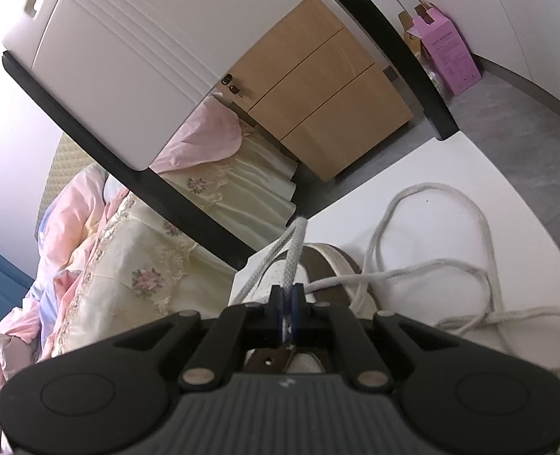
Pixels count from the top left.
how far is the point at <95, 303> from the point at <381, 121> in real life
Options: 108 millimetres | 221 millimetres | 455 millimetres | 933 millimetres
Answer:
933 millimetres
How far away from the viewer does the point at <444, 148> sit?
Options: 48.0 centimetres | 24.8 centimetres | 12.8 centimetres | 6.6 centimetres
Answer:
24.8 centimetres
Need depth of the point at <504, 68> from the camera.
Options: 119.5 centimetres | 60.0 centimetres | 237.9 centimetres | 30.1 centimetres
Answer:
60.0 centimetres
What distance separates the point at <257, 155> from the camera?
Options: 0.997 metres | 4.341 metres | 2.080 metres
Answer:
0.997 metres
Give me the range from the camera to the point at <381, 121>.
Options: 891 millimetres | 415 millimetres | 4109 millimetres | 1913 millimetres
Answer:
891 millimetres
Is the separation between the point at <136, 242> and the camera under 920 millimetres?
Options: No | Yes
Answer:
Yes
